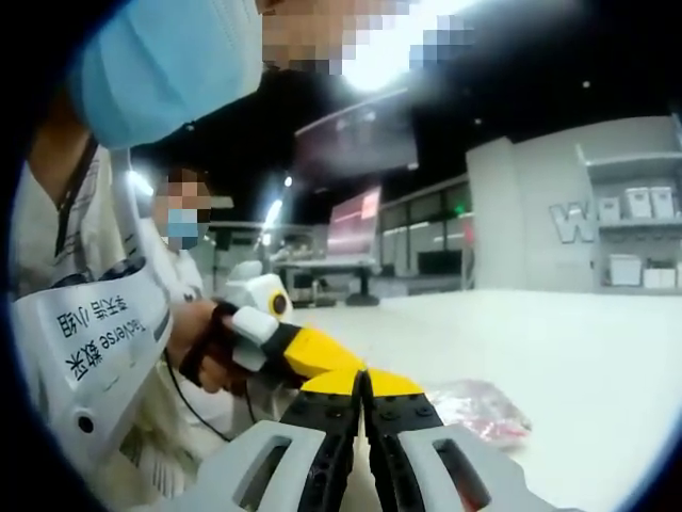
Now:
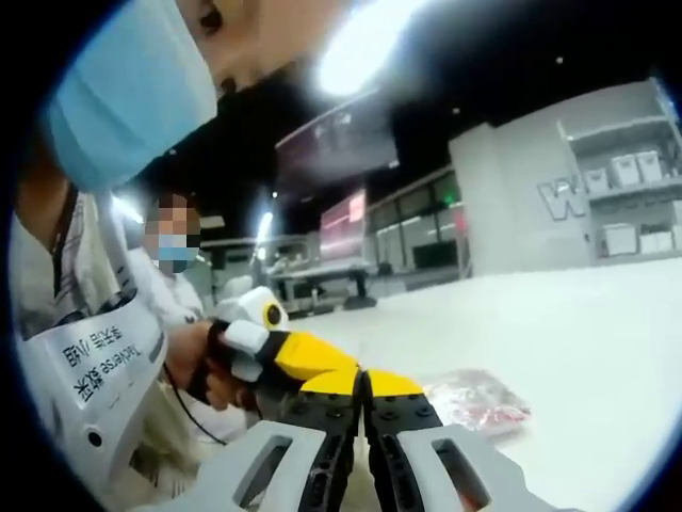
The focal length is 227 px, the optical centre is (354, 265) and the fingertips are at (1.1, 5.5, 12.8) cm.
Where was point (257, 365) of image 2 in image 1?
[261, 354]
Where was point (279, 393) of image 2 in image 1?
[274, 381]
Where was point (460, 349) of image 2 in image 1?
[462, 359]
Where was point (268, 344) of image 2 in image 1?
[276, 335]
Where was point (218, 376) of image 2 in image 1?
[216, 358]
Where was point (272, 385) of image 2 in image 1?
[271, 375]
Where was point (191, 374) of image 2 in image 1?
[186, 353]
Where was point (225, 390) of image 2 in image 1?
[220, 374]
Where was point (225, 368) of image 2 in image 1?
[226, 353]
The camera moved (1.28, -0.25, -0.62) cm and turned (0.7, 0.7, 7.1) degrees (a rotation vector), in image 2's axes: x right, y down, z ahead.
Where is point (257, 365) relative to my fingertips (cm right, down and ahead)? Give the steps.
Match in image 1: (261, 354)
Lens distortion: too large to triangulate
Depth: about 13.4 cm
Right of the camera: about -6.6 cm
Down from the camera: about 6.8 cm
Offset = (right, down, depth) - fingertips = (-6.6, 6.8, 13.4) - (1.1, 5.5, 12.8) = (-7.7, 1.3, 0.6) cm
Would closing now pinch that exact spot? no
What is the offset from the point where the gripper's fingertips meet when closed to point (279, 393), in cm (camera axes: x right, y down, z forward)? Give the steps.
Match in image 1: (274, 381)
Lens distortion: too large to triangulate
Depth: about 13.7 cm
Right of the camera: about -5.3 cm
Down from the camera: about 9.1 cm
Offset = (right, down, depth) - fingertips = (-5.3, 9.1, 13.7) - (1.1, 5.5, 12.8) = (-6.4, 3.6, 0.9) cm
Would closing now pinch that exact spot? no
